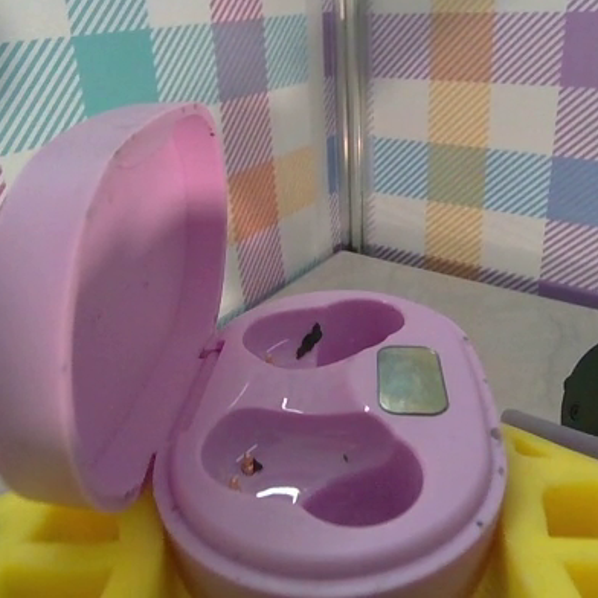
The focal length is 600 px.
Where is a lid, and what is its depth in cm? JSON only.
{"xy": [102, 278], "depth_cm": 7.2}
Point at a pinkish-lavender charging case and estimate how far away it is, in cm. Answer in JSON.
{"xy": [113, 388], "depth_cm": 7.2}
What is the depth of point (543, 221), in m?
0.81
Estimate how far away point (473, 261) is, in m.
0.89
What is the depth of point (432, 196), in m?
0.89
